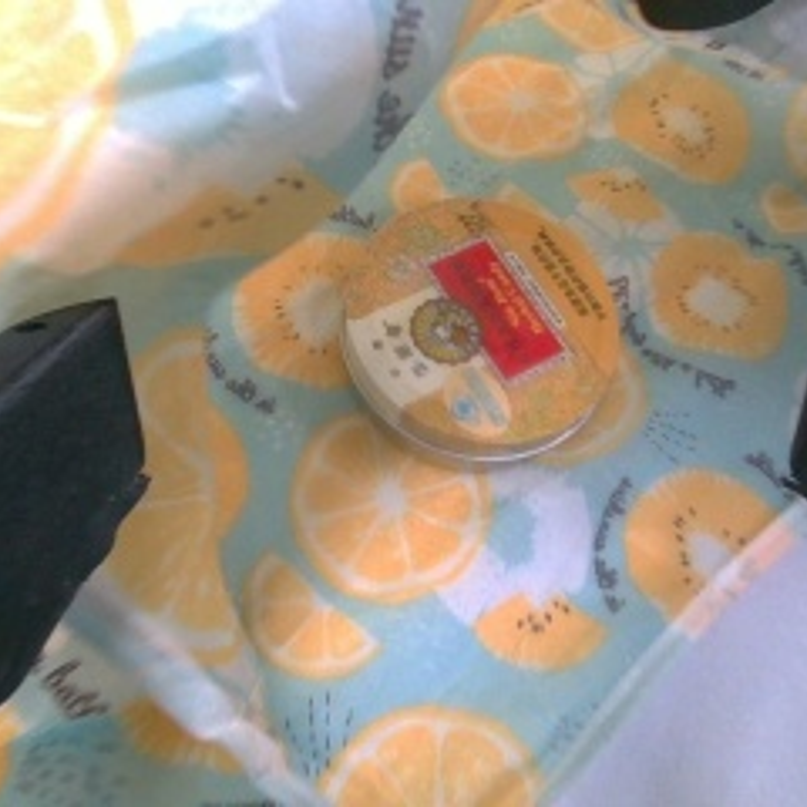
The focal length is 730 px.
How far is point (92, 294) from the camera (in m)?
0.09
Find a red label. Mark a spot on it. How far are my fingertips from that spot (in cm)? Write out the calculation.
Where the fingertips would meet: at (449, 372), depth ≈ 10.8 cm
Red label: at (479, 284), depth ≈ 18.7 cm
Forward = object depth − fingertip depth = 18.7 − 10.8 = 7.9 cm
Right of the fingertips ≈ 1.1 cm
Down from the fingertips ≈ -2.6 cm
Total distance = √(forward² + right² + down²) = √(7.9² + 1.1² + (-2.6)²) = 8.4 cm
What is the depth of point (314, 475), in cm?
18.1
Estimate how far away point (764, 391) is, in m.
0.21
